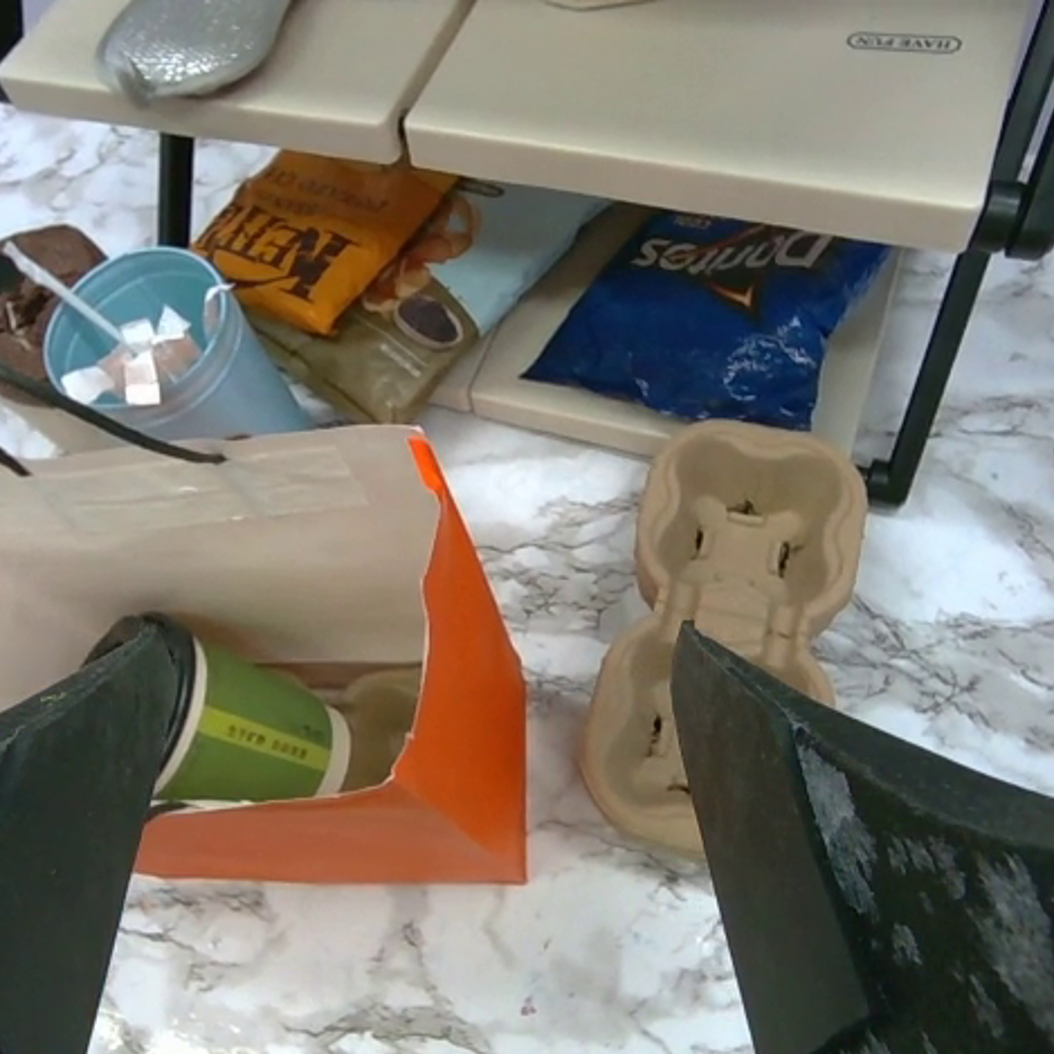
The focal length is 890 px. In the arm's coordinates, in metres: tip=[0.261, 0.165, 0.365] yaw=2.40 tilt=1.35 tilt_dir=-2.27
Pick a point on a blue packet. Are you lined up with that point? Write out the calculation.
Blue packet: at (709, 320)
Spot straight below the gripper: (573, 885)
Gap right in the image ≈ 0.099 m
Gap up in the image ≈ 0.275 m
Image right, in the arm's axes = (cos(yaw), sin(yaw)) = (cos(2.40), sin(2.40)) = (-0.737, 0.675)
Image up, in the arm's axes = (-sin(yaw), cos(yaw)) = (-0.675, -0.737)
Move = gap right × image right + gap up × image up = 0.099 × (-0.737, 0.675) + 0.275 × (-0.675, -0.737) = (-0.259, -0.136) m
Target = tip + move = (0.261, 0.165) + (-0.259, -0.136) = (0.002, 0.029) m
Length of the move = √((-0.259)² + (-0.136)²) = 0.293 m
Lined up (within 0.02 m)? 0.293 ≥ 0.02, so no
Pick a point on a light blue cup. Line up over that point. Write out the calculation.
Light blue cup: at (230, 394)
Spot straight below the gripper: (573, 885)
Gap right in the image ≈ -0.158 m
Gap up in the image ≈ 0.239 m
Image right, in the arm's axes = (cos(yaw), sin(yaw)) = (cos(2.40), sin(2.40)) = (-0.737, 0.675)
Image up, in the arm's axes = (-sin(yaw), cos(yaw)) = (-0.675, -0.737)
Move = gap right × image right + gap up × image up = -0.158 × (-0.737, 0.675) + 0.239 × (-0.675, -0.737) = (-0.045, -0.283) m
Target = tip + move = (0.261, 0.165) + (-0.045, -0.283) = (0.216, -0.118) m
Length of the move = √((-0.045)² + (-0.283)²) = 0.287 m
Lined up before the move (within 0.02 m)? 0.287 ≥ 0.02, so no
